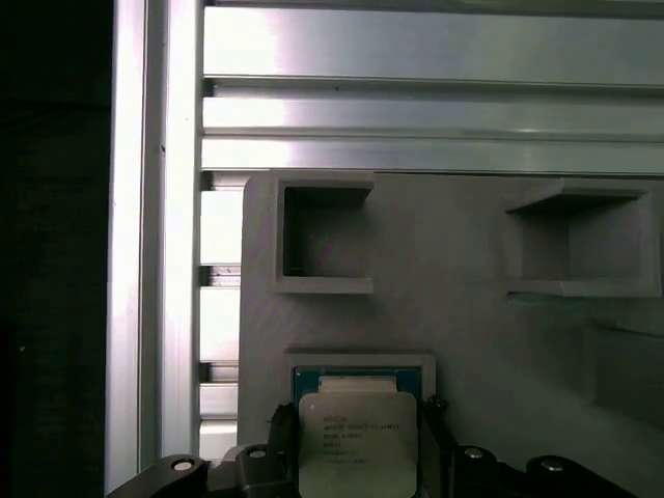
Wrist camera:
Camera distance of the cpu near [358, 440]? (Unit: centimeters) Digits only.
14.5

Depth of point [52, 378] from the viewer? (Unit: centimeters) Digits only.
96.7

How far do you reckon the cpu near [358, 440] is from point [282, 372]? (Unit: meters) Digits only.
0.038

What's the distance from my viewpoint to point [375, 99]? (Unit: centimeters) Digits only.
17.9

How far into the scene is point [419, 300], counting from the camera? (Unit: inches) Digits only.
6.6

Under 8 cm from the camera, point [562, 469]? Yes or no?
no

